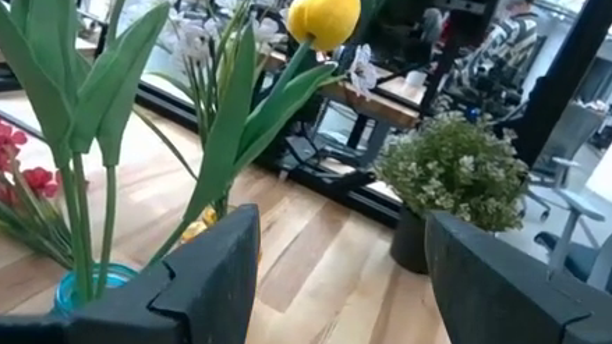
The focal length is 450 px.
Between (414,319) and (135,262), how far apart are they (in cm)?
31.7

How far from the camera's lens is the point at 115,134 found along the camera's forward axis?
23.9cm

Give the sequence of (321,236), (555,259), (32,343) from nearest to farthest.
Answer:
1. (32,343)
2. (321,236)
3. (555,259)

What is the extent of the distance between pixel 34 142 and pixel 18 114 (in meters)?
0.081

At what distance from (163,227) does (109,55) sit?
32.3 cm

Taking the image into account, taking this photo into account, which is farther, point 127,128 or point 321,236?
point 127,128

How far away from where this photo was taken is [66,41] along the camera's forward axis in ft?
0.685

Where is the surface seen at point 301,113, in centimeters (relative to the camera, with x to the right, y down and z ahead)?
(-0.7, -10.0, 76.0)

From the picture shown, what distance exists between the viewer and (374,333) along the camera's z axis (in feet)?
1.585

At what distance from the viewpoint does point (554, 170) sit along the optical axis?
364.4 cm

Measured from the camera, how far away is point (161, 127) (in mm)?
766

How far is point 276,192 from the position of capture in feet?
2.301

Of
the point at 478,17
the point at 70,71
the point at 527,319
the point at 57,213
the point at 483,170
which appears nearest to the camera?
the point at 527,319

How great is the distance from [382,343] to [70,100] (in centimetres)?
38.7

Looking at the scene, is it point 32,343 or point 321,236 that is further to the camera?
point 321,236

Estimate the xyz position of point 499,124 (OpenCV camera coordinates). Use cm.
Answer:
(26.5, -6.5, 61.1)

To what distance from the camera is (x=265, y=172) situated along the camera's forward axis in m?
0.750

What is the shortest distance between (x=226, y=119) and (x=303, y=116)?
55.2 centimetres

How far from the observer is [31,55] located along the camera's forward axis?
18.0cm

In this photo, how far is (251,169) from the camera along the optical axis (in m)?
0.745

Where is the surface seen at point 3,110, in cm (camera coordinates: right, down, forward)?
(-41.9, -8.5, 61.8)

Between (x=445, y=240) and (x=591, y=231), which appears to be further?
(x=591, y=231)

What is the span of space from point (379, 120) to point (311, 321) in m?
1.259
